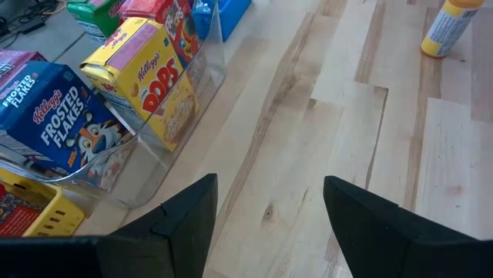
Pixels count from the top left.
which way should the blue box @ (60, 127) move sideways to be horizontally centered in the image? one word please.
right
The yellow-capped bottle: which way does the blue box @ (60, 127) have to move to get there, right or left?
right
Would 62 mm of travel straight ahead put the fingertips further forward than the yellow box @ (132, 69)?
no
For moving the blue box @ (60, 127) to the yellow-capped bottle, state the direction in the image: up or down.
up
